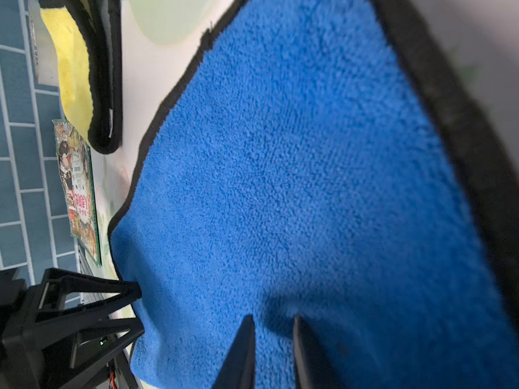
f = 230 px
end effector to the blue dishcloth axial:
0.5 inches
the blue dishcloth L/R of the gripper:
right
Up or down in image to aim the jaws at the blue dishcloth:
up
